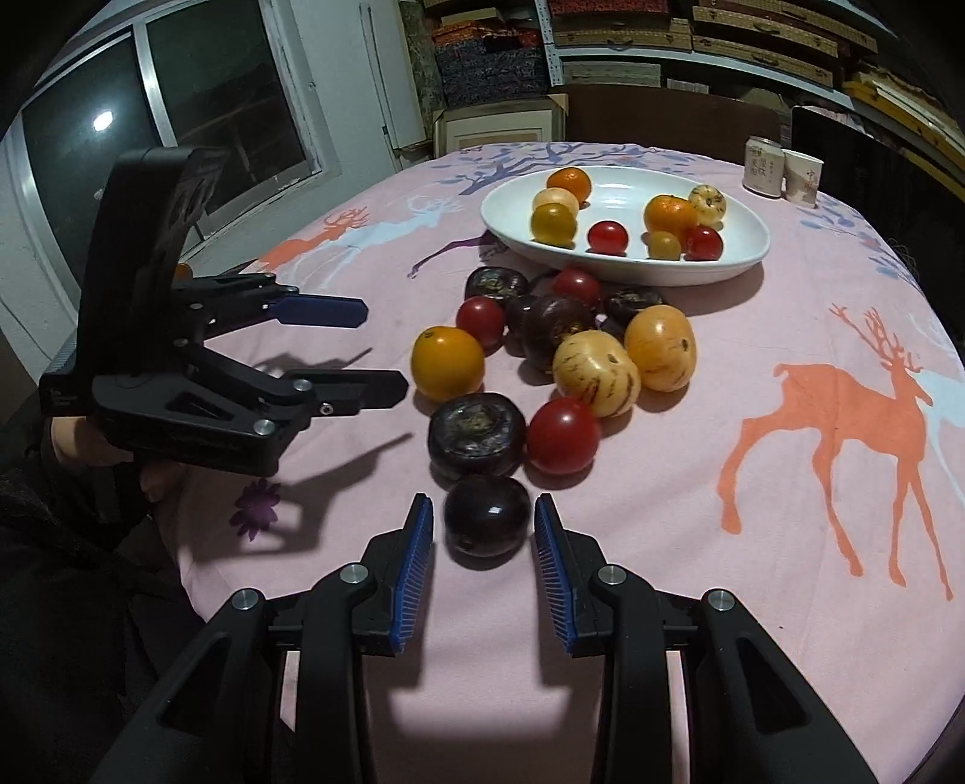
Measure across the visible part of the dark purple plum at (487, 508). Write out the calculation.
Real size ≈ 2.9 cm
Opposite edges: (487, 476), (487, 558)
Size in pixels = 558 - 476 = 82 px
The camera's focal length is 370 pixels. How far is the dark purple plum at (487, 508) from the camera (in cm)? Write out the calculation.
Depth = focal length · real size / size in pixels = 370 · 2.9 / 82 = 13.1 cm
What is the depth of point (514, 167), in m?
0.497
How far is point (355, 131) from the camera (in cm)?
116.8
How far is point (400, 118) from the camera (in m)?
1.279
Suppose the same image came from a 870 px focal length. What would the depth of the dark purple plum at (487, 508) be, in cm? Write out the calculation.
Depth = focal length · real size / size in pixels = 870 · 2.9 / 82 = 30.8 cm
